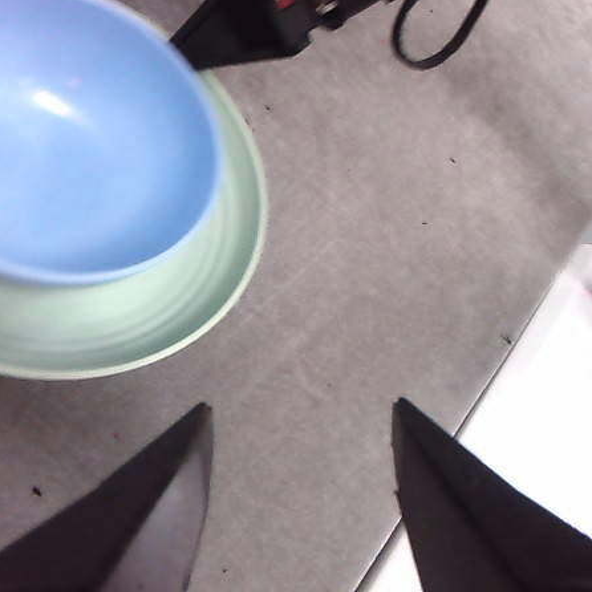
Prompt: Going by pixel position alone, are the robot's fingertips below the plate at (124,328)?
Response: yes

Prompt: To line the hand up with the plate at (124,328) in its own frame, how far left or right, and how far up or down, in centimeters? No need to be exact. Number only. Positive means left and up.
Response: 8, -5

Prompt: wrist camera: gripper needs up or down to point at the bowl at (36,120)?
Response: up

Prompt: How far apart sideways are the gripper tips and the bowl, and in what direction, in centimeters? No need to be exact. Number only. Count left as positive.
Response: 13

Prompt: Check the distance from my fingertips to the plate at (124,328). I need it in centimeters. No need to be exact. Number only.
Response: 18

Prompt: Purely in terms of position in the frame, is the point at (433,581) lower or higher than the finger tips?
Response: lower

